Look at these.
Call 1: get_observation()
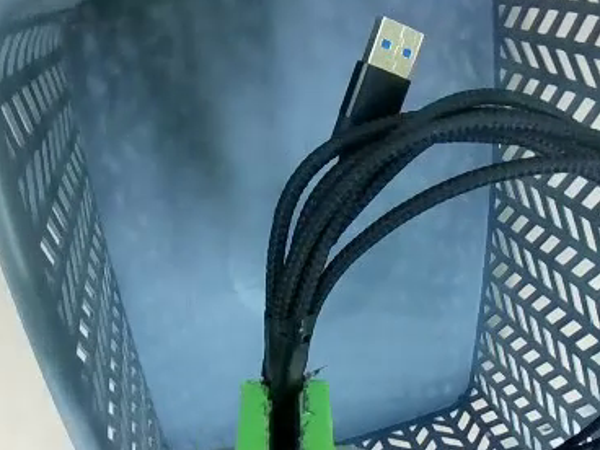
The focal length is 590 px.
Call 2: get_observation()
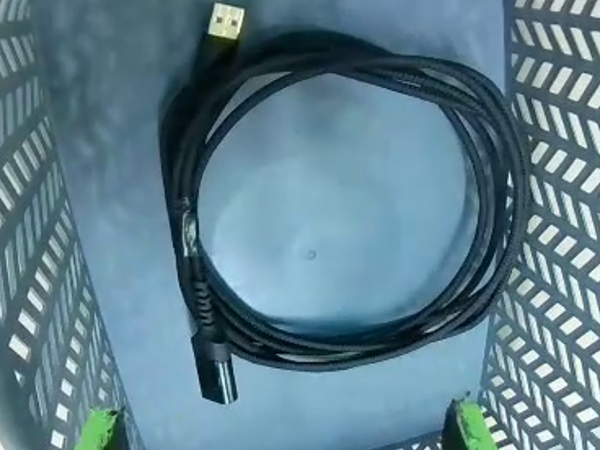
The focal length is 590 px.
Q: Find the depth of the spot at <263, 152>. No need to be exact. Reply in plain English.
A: Roughly 247 millimetres.
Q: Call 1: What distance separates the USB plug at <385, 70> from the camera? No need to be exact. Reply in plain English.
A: Roughly 134 millimetres.
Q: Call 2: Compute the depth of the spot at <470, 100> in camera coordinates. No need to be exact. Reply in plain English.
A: 241 millimetres or so.
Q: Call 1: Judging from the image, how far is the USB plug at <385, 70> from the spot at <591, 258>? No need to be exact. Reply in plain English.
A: Estimated: 160 millimetres.
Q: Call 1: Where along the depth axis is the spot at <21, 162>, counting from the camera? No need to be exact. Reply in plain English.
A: About 136 millimetres from the camera.
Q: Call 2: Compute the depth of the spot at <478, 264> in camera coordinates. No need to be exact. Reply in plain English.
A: The spot at <478, 264> sits about 286 millimetres away.
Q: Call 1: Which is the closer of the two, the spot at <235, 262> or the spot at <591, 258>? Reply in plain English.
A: Should be the spot at <591, 258>.
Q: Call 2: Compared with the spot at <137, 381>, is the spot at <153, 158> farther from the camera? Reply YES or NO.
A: NO.
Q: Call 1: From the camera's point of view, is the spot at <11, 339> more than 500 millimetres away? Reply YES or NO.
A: NO.
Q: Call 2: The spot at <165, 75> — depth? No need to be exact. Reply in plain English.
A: 224 millimetres, roughly.
